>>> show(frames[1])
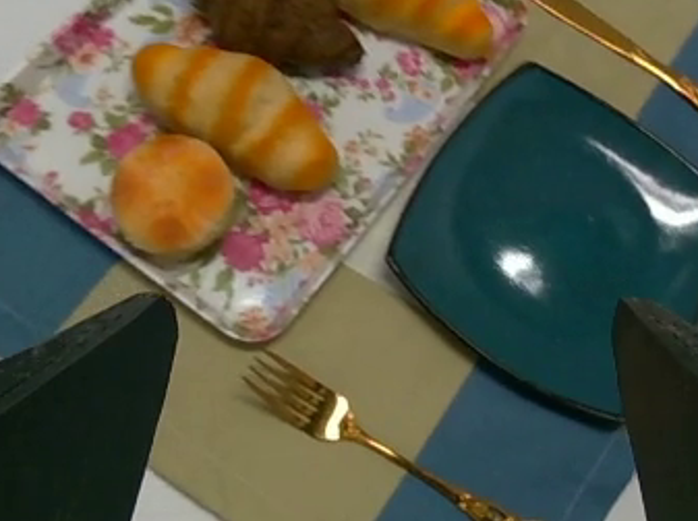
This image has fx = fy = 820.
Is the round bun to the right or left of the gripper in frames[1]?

Left.

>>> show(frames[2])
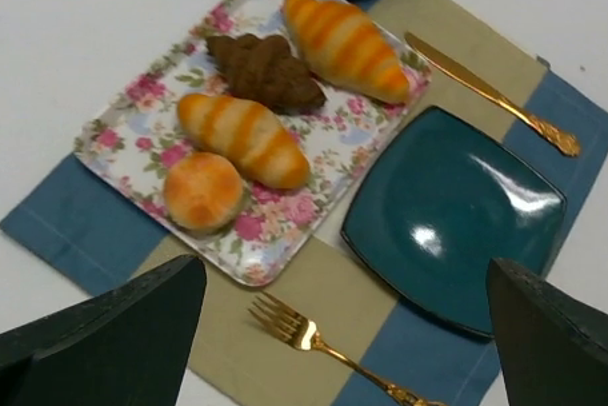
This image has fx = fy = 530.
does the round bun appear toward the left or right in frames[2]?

Left.

